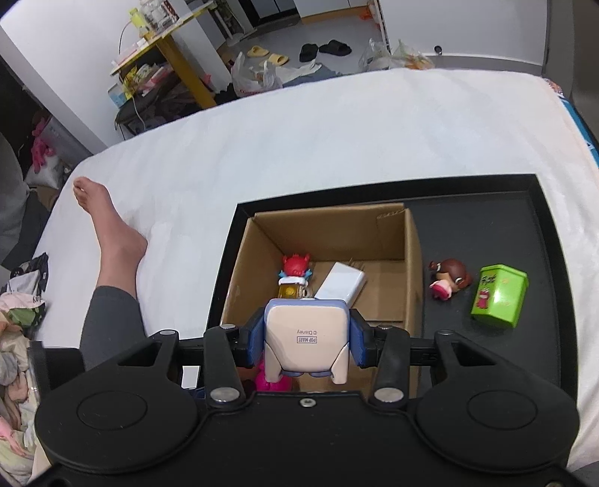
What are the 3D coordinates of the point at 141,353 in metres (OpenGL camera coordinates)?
(-0.053, -0.033, -0.074)

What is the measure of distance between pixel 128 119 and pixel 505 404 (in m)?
1.673

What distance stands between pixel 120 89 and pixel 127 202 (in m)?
1.195

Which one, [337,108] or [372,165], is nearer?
[372,165]

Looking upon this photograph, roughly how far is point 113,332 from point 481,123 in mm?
642

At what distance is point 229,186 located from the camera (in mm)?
457

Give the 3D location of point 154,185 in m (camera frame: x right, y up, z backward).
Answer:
(-0.360, 0.148, -0.569)

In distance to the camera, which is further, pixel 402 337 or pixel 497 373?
pixel 402 337

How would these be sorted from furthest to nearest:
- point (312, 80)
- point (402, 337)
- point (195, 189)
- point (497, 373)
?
1. point (312, 80)
2. point (195, 189)
3. point (402, 337)
4. point (497, 373)

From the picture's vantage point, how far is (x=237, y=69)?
1.205 m

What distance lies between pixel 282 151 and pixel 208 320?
29.7 cm

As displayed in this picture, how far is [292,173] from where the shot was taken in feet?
1.375

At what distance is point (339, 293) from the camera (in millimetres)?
266

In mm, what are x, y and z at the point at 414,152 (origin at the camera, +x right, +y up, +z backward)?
(150, 136, -361)

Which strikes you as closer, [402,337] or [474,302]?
[402,337]

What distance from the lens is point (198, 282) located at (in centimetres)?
37.9

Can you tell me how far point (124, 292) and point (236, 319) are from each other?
0.293 meters

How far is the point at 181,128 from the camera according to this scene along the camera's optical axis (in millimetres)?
648

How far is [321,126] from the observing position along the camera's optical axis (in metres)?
0.448

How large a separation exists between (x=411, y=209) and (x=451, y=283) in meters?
0.106

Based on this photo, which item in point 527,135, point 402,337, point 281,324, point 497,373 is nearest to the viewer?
point 497,373

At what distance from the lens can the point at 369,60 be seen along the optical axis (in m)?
1.071

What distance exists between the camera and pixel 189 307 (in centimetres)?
36.3
